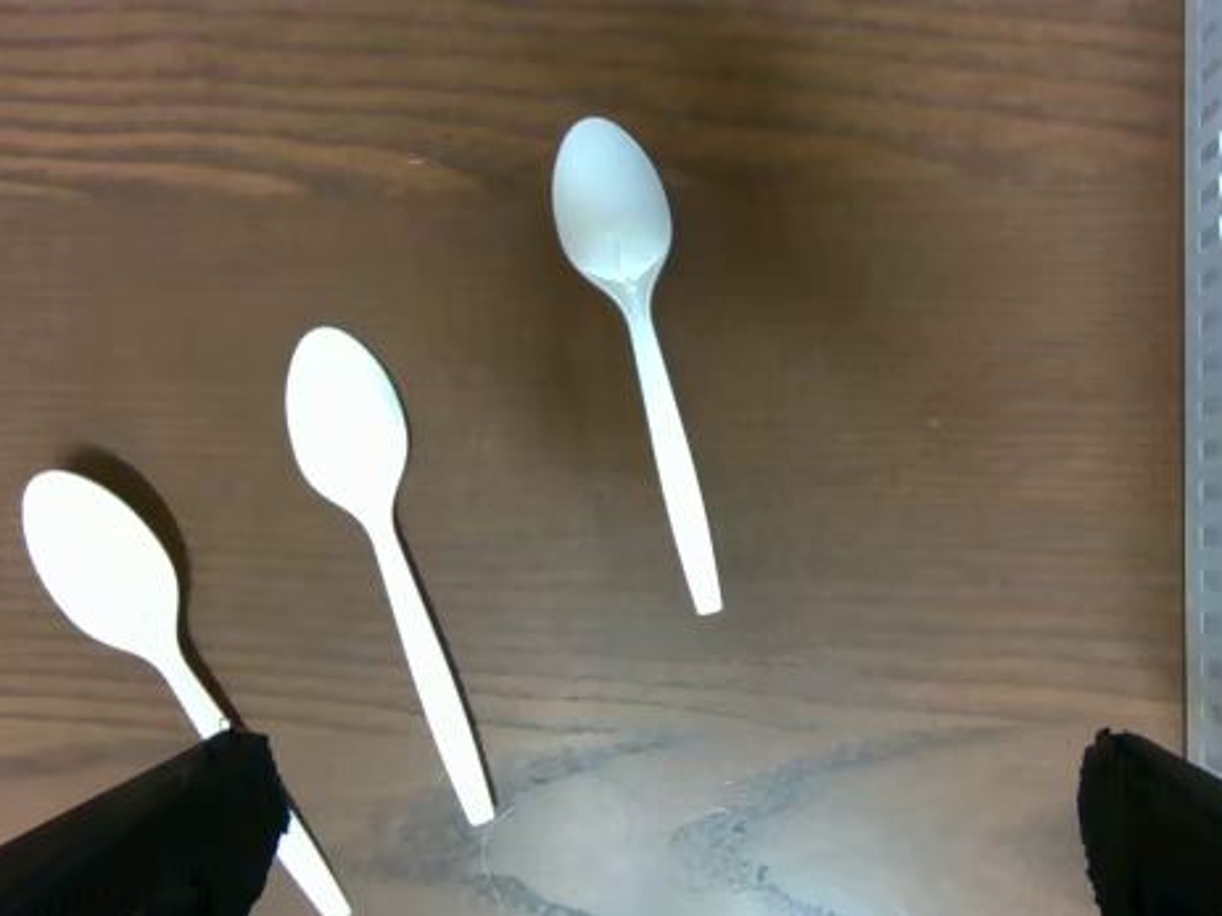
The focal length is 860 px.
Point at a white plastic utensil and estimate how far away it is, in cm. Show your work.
Position in the image: (605, 186)
Edges: (588, 121), (711, 610)
Size in pixels = √((711 − 588)² + (610 − 121)²) = 504 px
True size ≈ 16.7 cm
Distance = focal length × true size / size in pixels = 860 × 16.7 / 504 = 28.5 cm
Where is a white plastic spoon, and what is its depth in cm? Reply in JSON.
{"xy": [96, 553], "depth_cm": 27.1}
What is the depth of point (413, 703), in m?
0.276
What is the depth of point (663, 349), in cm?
28.2
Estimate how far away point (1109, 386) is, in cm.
27.9
